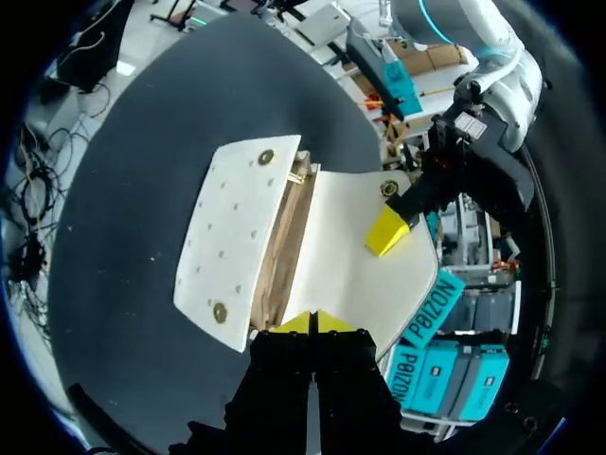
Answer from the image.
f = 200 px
Measured from the camera, pixel x=170, y=155 is 19.8 centimeters away.
The distance separating pixel x=394, y=97 and pixel x=198, y=314 is roughly 149.4 centimeters.
From where the picture was taken, pixel x=442, y=299 is about 69.3 centimeters away.
The range from the camera to pixel x=394, y=97 is 104.1 centimeters.
From where the picture was taken, pixel x=198, y=314 is about 17.5 centimeters away.
The distance separating pixel x=356, y=131 and pixel x=170, y=155 is roughly 53.9 centimeters.
